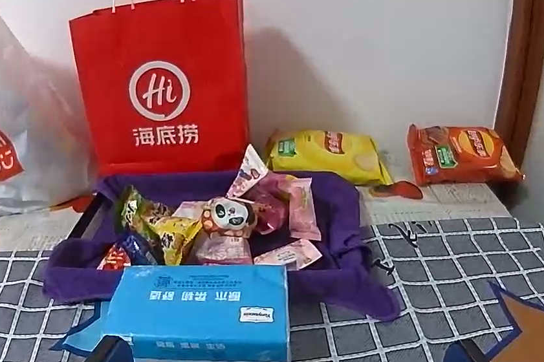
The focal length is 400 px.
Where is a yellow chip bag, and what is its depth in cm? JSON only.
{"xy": [350, 156], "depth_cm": 57.9}
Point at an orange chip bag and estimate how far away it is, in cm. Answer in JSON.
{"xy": [444, 153], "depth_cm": 59.1}
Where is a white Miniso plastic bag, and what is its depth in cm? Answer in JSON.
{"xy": [9, 124], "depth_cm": 43.4}
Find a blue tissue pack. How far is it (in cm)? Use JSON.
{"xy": [182, 317], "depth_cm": 30.7}
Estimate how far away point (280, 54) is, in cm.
59.1
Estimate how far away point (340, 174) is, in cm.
56.4
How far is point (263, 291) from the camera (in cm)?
32.9
